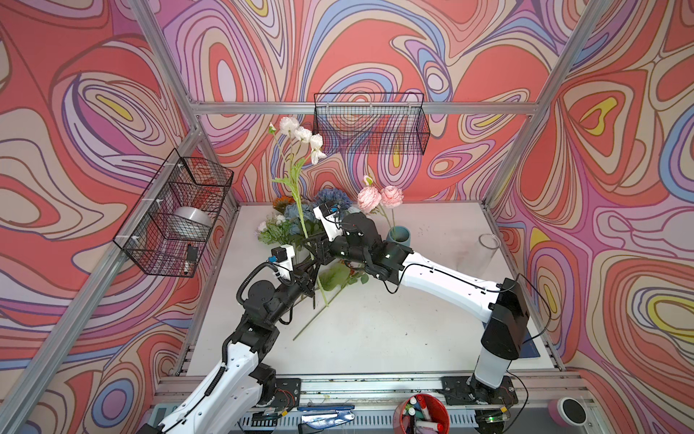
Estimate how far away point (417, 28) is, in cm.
79.1
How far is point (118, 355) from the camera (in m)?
0.633
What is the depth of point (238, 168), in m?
1.127
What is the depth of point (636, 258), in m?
0.620
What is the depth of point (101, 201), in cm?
59.6
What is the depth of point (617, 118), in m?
0.671
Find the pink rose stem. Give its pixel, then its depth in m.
(371, 199), 0.743 m
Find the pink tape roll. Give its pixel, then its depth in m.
(558, 414), 0.681 m
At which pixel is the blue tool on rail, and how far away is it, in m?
(315, 417), 0.690 m
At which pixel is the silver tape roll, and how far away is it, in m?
(191, 222), 0.712 m
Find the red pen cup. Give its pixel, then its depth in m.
(422, 413), 0.650 m
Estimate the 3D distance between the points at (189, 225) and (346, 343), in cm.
57.7
